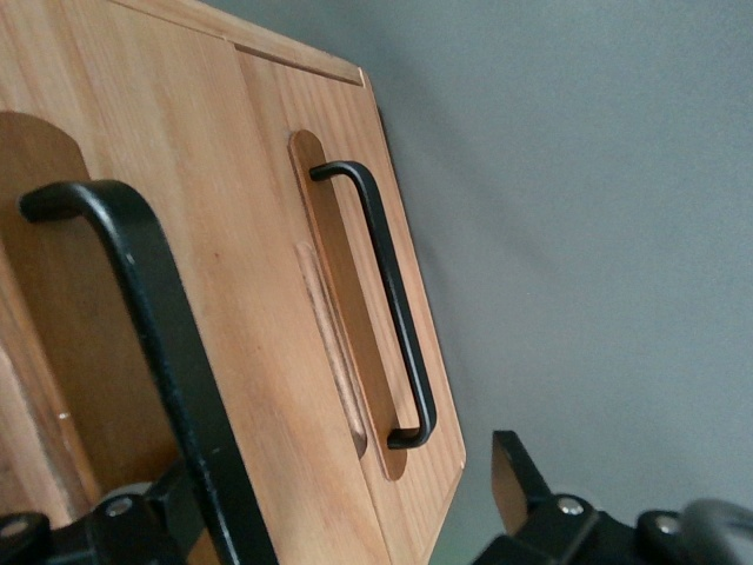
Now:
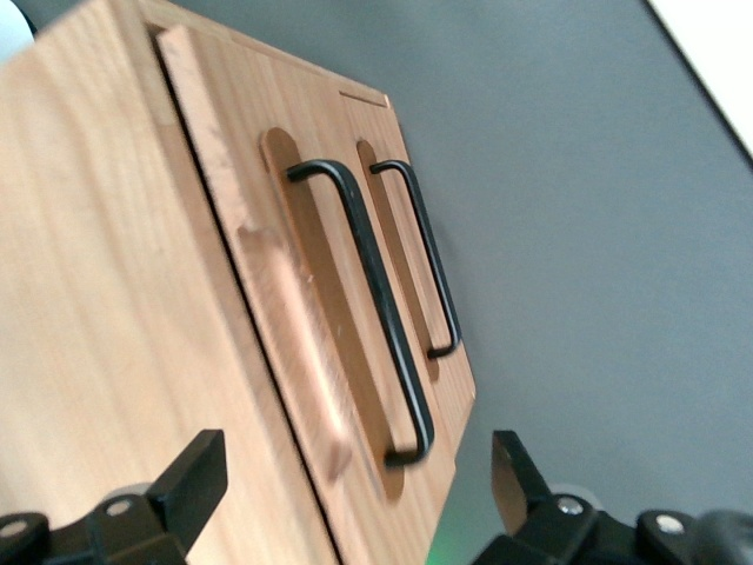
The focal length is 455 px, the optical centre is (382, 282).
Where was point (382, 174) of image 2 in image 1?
[333, 180]
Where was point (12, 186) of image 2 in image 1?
out of view
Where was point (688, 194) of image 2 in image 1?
out of view
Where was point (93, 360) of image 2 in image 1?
out of view
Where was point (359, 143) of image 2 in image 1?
[295, 134]
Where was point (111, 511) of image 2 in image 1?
on the gripper
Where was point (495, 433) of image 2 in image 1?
on the gripper
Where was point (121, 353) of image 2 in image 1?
out of view
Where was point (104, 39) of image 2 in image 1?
out of view
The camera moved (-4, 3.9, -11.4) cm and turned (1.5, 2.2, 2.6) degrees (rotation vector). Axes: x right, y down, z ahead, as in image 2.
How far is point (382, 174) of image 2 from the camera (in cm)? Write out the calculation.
In image 1: (333, 180)
Lens distortion: small
Corrected for the turn = (333, 180) rotated by (-1.5, -2.2, -2.6) degrees = (311, 195)
Disparity in x = 311 − 382 = -71 px
Pixels from centre = 311 − 382 = -71 px
Depth = (focal length × move right − pixels from centre × move ahead) ÷ disparity = (455 × (-4) − (-71) × (-11.4)) ÷ (-71) = (-1820 − 809.4) ÷ (-71) = -2629.4 ÷ (-71) = 37.0 cm
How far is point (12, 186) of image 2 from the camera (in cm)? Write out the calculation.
In image 1: out of view, so can't triangulate
Depth ≈ 21.4 cm
